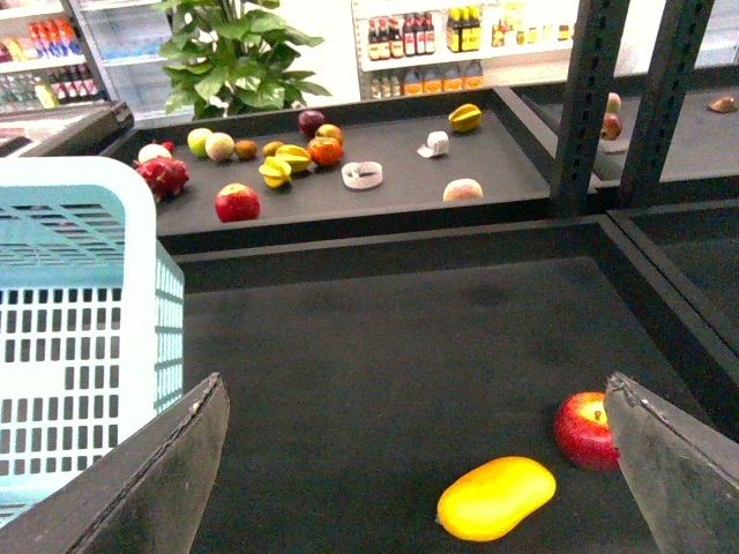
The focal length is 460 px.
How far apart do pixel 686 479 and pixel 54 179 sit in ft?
1.083

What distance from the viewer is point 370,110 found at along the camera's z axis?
4.643 feet

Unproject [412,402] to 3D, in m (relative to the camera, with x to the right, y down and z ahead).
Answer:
(0.054, 0.153, 0.587)

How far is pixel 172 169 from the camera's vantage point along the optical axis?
112.6 cm

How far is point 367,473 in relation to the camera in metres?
0.514

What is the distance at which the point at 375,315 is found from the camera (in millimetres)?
721

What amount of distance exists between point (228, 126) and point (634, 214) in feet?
3.872

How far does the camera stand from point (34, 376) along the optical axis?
1.469 feet

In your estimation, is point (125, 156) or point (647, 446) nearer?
point (647, 446)

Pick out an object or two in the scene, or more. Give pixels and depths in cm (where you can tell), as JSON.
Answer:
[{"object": "red apple", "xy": [588, 431], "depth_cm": 46.1}, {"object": "leafy potted plant", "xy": [237, 47]}]

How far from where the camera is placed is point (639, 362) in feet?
1.958

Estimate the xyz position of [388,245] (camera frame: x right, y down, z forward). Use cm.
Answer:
(3.0, -6.2, 76.4)

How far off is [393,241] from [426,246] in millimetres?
56

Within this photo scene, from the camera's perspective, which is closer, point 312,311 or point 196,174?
point 312,311

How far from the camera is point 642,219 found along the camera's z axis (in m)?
0.774

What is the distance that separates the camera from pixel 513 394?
578 mm

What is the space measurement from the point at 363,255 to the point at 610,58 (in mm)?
461

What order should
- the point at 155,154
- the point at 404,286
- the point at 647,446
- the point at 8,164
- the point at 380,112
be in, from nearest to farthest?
1. the point at 647,446
2. the point at 8,164
3. the point at 404,286
4. the point at 155,154
5. the point at 380,112
